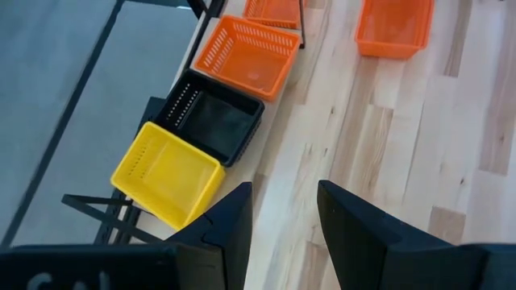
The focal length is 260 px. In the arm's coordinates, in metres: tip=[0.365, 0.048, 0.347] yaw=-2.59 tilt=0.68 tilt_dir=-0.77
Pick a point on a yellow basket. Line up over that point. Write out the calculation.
Yellow basket: pixel (167, 176)
Spot straight below the gripper: (308, 221)
Error right in the picture: about -0.236 m
Error up in the picture: about 0.075 m
Picture right, in the arm's axes = (cos(yaw), sin(yaw)) = (cos(-2.59), sin(-2.59)) = (-0.852, -0.524)
Picture up, in the arm's axes = (-sin(yaw), cos(yaw)) = (0.524, -0.852)
Move = error right * picture right + error up * picture up = -0.236 * (-0.852, -0.524) + 0.075 * (0.524, -0.852) = (0.240, 0.060) m
Goal = tip + move = (0.365, 0.048) + (0.240, 0.060) = (0.605, 0.108) m
Length of the move = sqrt(0.240^2 + 0.060^2) = 0.247 m
Lined up already (within 0.02 m)? 0.247 >= 0.02, so no
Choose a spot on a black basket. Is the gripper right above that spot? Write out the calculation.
Black basket: pixel (210, 113)
Spot straight below the gripper: (308, 221)
Error right in the picture: about -0.161 m
Error up in the picture: about 0.183 m
Picture right, in the arm's axes = (cos(yaw), sin(yaw)) = (cos(-2.59), sin(-2.59)) = (-0.852, -0.524)
Picture up, in the arm's axes = (-sin(yaw), cos(yaw)) = (0.524, -0.852)
Move = error right * picture right + error up * picture up = -0.161 * (-0.852, -0.524) + 0.183 * (0.524, -0.852) = (0.233, -0.072) m
Goal = tip + move = (0.365, 0.048) + (0.233, -0.072) = (0.598, -0.024) m
Length of the move = sqrt(0.233^2 + (-0.072)^2) = 0.244 m
Lined up (within 0.02 m)? 0.244 >= 0.02, so no
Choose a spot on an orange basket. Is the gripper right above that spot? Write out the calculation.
Orange basket: pixel (250, 51)
Spot straight below the gripper: (308, 221)
Error right in the picture: about -0.093 m
Error up in the picture: about 0.317 m
Picture right, in the arm's axes = (cos(yaw), sin(yaw)) = (cos(-2.59), sin(-2.59)) = (-0.852, -0.524)
Picture up, in the arm's axes = (-sin(yaw), cos(yaw)) = (0.524, -0.852)
Move = error right * picture right + error up * picture up = -0.093 * (-0.852, -0.524) + 0.317 * (0.524, -0.852) = (0.245, -0.221) m
Goal = tip + move = (0.365, 0.048) + (0.245, -0.221) = (0.610, -0.173) m
Length of the move = sqrt(0.245^2 + (-0.221)^2) = 0.330 m
Lined up (within 0.02 m)? 0.330 >= 0.02, so no
